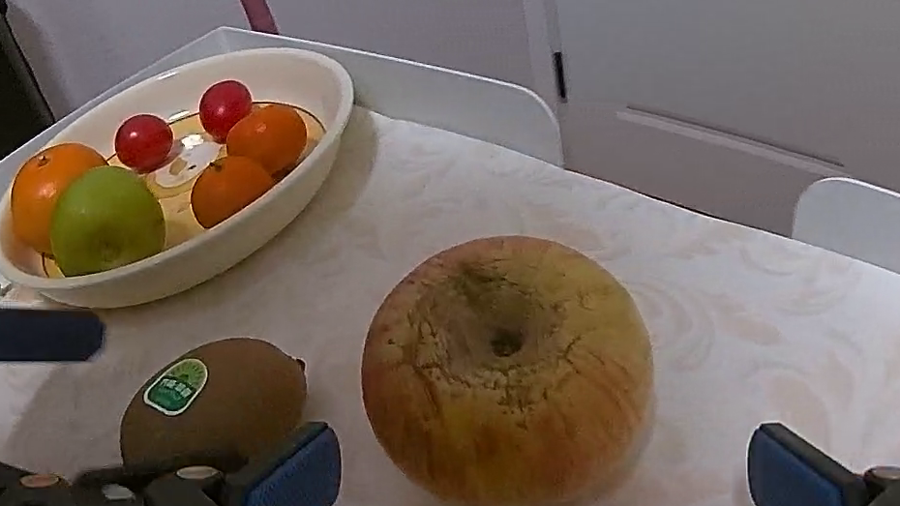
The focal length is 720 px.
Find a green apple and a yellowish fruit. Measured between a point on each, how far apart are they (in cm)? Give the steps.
Green apple: at (106, 220), depth ~ 24.7 cm
Yellowish fruit: at (510, 354), depth ~ 16.1 cm
Difference in the image plane ~ 16.7 cm
Depth difference = 24.7 - 16.1 = 8.6 cm
Total distance = sqrt(difference in the image plane**2 + depth difference**2) = sqrt(16.7**2 + 8.6**2) = 18.8 cm
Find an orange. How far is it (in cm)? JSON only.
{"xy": [47, 171], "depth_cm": 28.3}
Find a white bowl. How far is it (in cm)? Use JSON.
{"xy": [306, 79], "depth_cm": 36.3}
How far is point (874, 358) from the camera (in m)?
0.211
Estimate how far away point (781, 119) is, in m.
1.197
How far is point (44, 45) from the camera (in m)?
0.687
